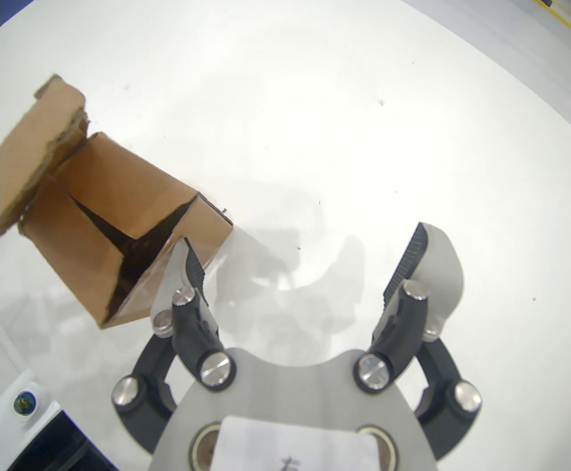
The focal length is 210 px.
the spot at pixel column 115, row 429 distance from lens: 5.7 inches
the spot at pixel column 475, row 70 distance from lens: 10.4 inches
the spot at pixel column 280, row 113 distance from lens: 8.8 inches
